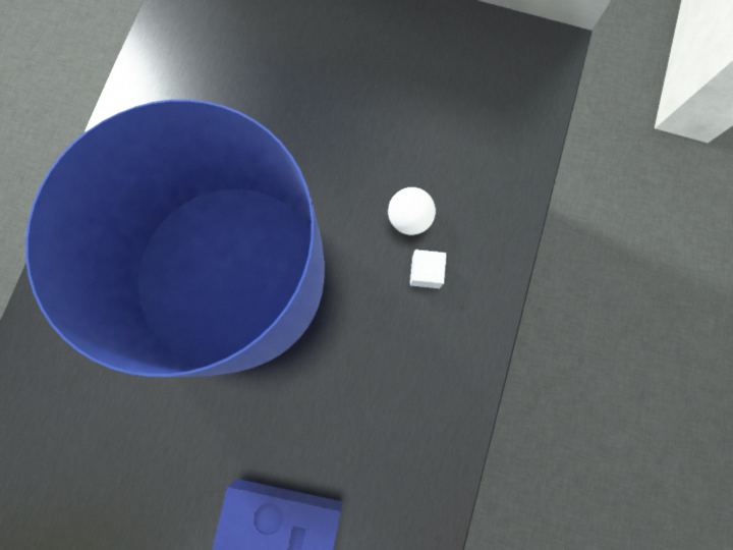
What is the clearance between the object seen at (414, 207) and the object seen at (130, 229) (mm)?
89 mm
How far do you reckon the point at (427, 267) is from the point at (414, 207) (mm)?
72 mm
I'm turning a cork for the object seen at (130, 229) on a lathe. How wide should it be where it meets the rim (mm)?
242 mm
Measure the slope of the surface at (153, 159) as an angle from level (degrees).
89°
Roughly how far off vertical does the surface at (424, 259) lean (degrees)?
90°
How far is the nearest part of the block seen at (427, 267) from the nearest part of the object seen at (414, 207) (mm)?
22 mm
